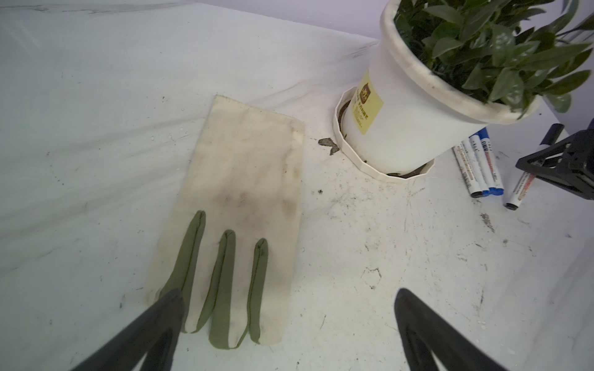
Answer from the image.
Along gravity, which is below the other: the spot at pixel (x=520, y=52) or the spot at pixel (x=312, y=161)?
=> It's the spot at pixel (x=312, y=161).
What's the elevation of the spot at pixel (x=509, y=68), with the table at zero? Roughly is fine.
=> Its height is 0.17 metres.
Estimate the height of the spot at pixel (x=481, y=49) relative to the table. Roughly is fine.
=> Its height is 0.17 metres.
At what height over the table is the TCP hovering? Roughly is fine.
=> The tips are 0.13 metres up.
